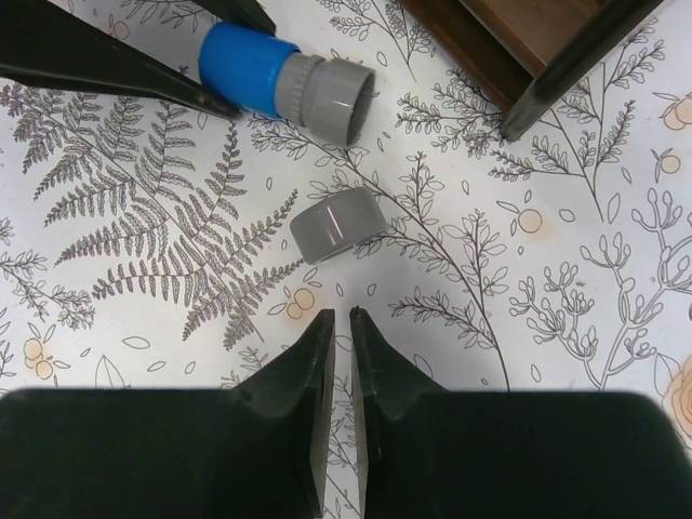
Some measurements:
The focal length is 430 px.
### would the blue-capped cylinder at (257, 70) be more than 5 centimetres across
Return a boolean.
false

### In this image, which is closer: the dark wooden organizer at (524, 49) or the blue-capped cylinder at (257, 70)?
the dark wooden organizer

### How long is the blue-capped cylinder at (257, 70), as best you can tell?
6.4 centimetres

